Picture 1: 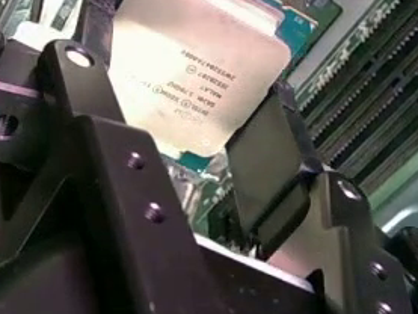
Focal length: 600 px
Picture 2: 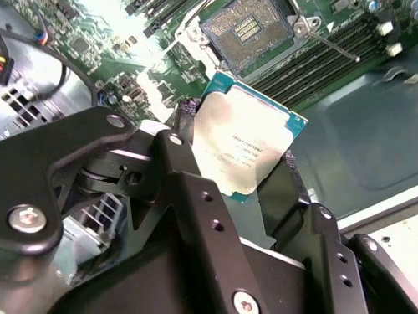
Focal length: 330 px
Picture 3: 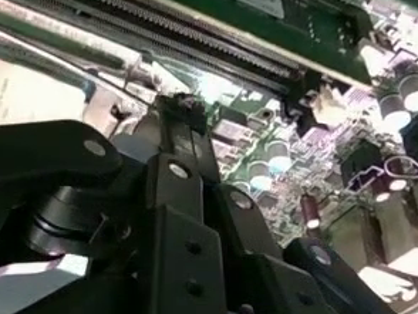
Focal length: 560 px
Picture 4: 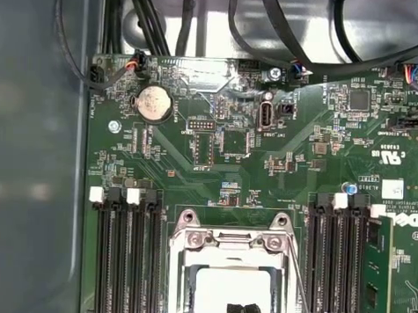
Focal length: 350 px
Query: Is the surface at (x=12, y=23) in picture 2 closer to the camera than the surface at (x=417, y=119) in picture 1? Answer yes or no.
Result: no
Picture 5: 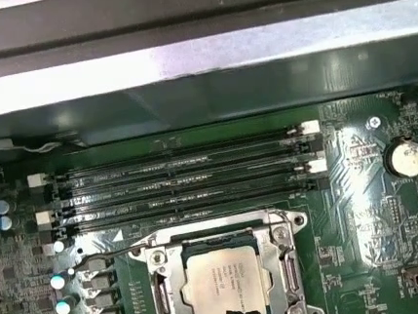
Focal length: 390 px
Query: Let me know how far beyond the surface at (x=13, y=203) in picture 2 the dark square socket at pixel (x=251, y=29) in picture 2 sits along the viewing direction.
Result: 207 millimetres
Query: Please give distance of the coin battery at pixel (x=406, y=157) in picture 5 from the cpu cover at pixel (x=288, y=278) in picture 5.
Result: 95 millimetres
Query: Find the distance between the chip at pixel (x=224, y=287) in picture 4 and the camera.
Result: 195 millimetres
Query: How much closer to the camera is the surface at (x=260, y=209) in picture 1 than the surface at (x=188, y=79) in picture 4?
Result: 66 millimetres
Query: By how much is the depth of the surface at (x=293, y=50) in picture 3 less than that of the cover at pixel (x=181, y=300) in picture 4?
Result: 60 millimetres
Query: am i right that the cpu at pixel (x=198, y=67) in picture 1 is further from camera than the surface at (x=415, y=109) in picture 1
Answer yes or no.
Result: no
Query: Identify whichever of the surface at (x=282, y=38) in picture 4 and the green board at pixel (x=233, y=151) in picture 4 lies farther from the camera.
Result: the green board at pixel (x=233, y=151) in picture 4
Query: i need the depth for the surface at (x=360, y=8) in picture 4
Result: 224 millimetres
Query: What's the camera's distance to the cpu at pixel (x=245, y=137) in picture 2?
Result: 144 millimetres
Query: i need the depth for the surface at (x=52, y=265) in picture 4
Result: 178 millimetres
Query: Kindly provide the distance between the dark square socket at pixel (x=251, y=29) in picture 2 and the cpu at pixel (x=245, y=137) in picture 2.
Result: 159 millimetres
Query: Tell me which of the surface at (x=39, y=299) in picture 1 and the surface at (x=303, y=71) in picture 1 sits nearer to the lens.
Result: the surface at (x=39, y=299) in picture 1
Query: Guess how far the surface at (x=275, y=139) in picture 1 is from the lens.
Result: 148 millimetres
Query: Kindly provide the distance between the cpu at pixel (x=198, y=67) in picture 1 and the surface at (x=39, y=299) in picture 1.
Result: 90 millimetres
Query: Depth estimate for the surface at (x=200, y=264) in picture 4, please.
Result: 199 millimetres
